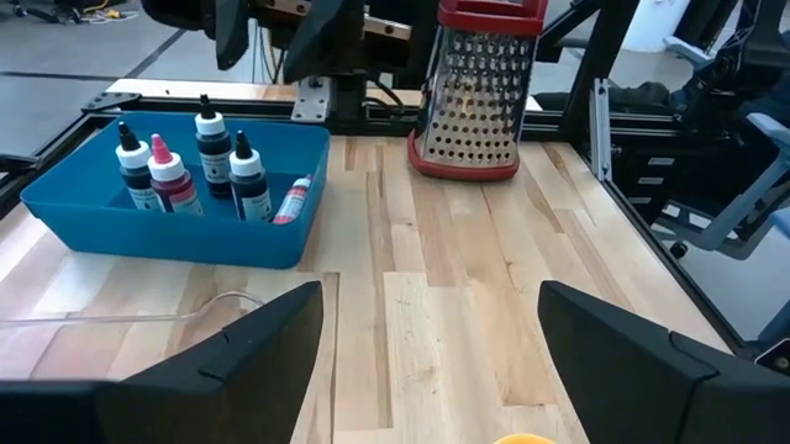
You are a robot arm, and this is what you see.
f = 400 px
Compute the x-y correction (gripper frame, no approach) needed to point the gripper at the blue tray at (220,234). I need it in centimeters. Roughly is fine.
left by 17 cm, down by 8 cm
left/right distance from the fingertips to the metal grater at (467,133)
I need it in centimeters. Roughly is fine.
right by 7 cm
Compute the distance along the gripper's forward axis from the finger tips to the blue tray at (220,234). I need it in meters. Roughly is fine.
0.24 m
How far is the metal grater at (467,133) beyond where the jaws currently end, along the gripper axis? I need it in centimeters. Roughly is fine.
41 cm
